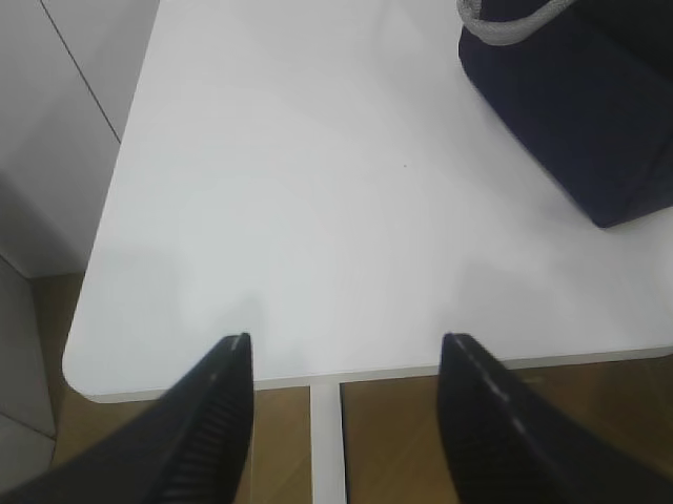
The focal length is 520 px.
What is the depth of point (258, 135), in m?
0.488
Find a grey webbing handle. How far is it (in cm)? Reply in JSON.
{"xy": [494, 32], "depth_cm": 31.9}
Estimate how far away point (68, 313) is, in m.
1.265
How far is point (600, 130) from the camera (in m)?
0.338
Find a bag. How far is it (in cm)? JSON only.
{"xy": [575, 74], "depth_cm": 33.6}
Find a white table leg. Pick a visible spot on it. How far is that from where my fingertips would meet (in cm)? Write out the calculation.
Where the fingertips would meet: at (348, 387), depth ≈ 12.0 cm
White table leg: at (328, 466), depth ≈ 82.1 cm
Forward = object depth - fingertip depth = 82.1 - 12.0 = 70.1 cm
Right of the fingertips ≈ -1.5 cm
Down from the fingertips ≈ 33.0 cm
Straight-line distance = √(forward² + right² + down²) = √(70.1² + (-1.5)² + 33.0²) = 77.5 cm
